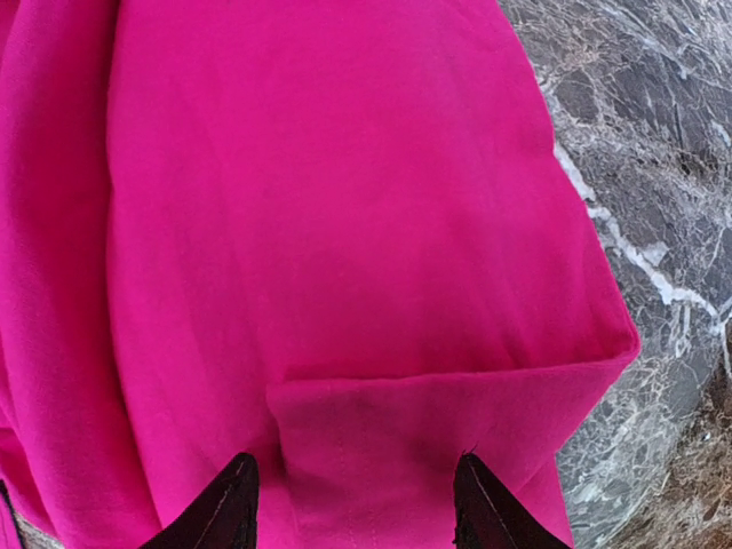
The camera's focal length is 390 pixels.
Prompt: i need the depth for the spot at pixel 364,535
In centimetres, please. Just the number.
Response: 9.4

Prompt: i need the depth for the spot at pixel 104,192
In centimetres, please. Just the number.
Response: 8.0

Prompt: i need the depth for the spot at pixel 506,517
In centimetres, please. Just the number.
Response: 6.3

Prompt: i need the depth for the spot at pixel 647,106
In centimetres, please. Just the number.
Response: 10.0

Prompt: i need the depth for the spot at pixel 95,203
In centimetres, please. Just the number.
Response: 7.9

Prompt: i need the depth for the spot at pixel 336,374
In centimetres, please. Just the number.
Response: 8.9

